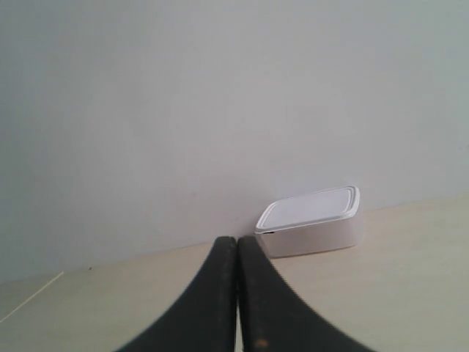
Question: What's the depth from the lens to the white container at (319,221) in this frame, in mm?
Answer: approximately 635 mm

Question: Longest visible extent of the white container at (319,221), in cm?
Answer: approximately 19.6 cm

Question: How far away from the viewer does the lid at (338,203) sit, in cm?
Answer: approximately 67.2 cm

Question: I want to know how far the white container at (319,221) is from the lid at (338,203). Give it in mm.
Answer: approximately 63 mm

